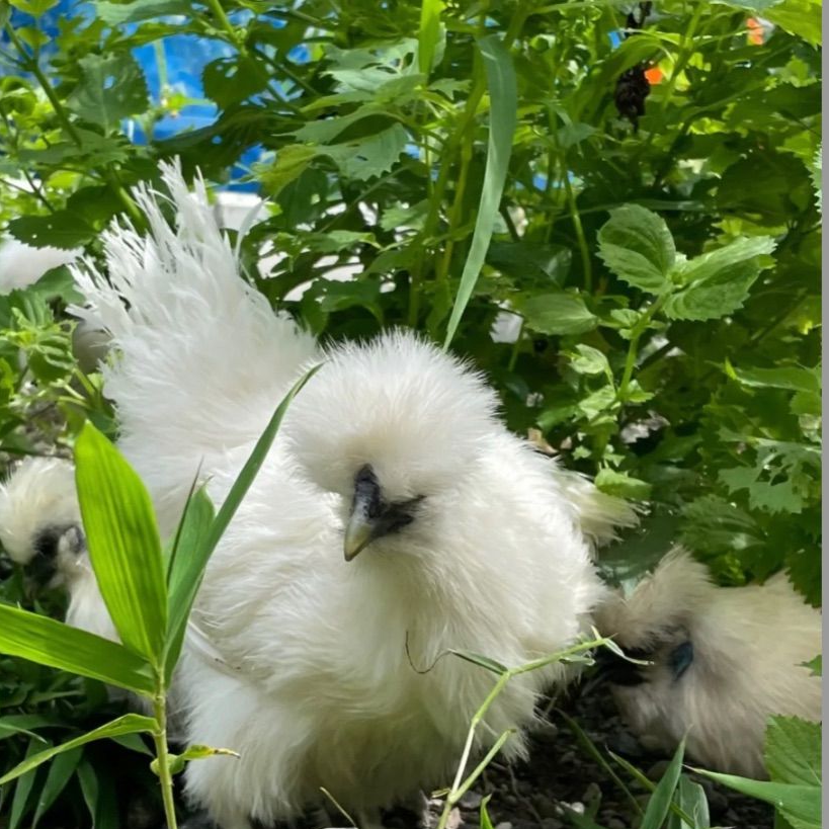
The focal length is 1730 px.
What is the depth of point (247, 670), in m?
1.005
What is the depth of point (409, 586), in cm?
92.5
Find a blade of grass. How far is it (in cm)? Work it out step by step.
Position in the image: (494, 170)
Edges: (446, 345), (500, 42)
Size in the image = sqrt((500 - 446)^2 + (345 - 42)^2) = 308 px
Actual size ≈ 15.6 cm
Distance = focal length * actual size / size in the image = 1730 * 15.6 / 308 = 87.6 cm
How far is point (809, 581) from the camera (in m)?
0.939
